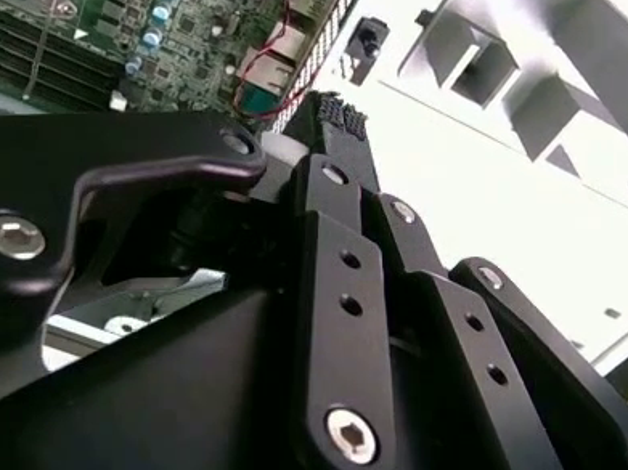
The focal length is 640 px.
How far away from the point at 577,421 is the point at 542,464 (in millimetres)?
31

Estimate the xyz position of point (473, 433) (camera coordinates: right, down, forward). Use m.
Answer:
(0.021, 0.027, 0.086)

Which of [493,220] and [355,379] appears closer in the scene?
[355,379]

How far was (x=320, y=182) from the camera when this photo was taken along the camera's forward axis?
124 millimetres

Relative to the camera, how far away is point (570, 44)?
33.7cm

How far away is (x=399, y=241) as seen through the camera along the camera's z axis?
0.414 feet

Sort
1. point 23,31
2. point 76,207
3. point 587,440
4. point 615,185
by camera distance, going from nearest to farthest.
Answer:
point 76,207
point 587,440
point 23,31
point 615,185

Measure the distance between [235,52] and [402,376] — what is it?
0.892ft

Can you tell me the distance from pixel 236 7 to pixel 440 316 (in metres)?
0.261

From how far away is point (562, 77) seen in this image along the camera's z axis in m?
0.363

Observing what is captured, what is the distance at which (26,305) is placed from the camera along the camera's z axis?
0.070 meters

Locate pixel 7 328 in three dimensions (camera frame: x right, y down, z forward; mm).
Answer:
(-36, 11, 71)

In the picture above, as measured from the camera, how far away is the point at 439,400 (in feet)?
0.314

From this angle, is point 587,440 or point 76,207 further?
point 587,440

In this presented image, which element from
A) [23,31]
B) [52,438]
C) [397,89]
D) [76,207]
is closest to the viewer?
[52,438]

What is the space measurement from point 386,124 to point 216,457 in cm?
33.6

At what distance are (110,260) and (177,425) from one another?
0.043 meters

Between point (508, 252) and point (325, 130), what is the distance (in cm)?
32.1

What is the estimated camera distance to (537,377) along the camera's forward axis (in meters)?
0.117

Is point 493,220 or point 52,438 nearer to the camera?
point 52,438

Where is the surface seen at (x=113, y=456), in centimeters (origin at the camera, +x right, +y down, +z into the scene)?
(-2.0, 2.2, 6.1)

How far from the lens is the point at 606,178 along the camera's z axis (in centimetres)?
40.6

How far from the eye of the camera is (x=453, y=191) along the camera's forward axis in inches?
16.40
